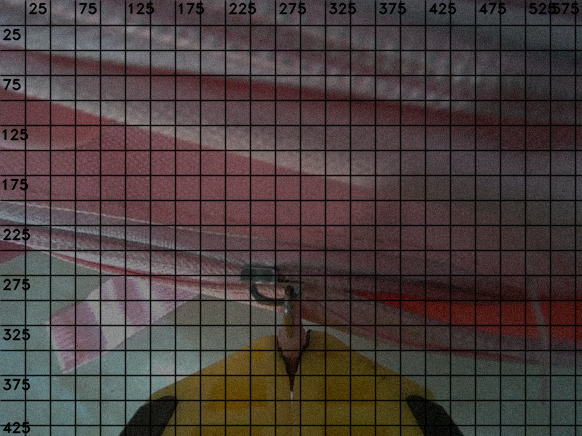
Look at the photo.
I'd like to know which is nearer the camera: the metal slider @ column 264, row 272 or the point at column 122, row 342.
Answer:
The metal slider @ column 264, row 272.
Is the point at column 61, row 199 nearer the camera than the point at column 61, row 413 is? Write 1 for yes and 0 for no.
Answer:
1
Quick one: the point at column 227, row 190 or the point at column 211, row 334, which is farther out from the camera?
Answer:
The point at column 211, row 334.
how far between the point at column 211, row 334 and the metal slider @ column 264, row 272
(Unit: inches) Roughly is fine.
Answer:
About 3 inches.
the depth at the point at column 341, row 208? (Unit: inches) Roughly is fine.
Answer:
About 3 inches.
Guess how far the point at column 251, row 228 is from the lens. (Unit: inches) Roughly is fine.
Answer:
About 3 inches.
